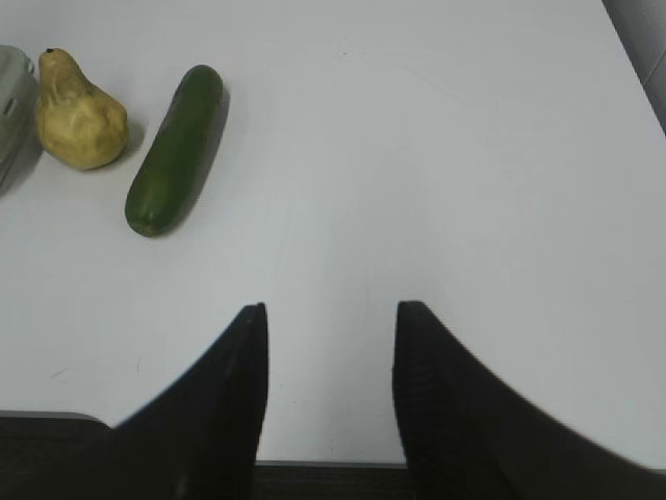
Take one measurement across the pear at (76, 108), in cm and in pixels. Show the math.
Actual size ≈ 6.2 cm
Opposite edges: (41, 145), (98, 87)
Size in the image = √((98 − 41)² + (145 − 87)²) = 81 px
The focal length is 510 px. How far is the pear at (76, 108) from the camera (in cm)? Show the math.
Depth = focal length × actual size / size in the image = 510 × 6.2 / 81 = 39.0 cm
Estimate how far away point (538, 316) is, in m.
0.36
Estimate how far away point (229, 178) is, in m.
0.43
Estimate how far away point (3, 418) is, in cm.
31.9
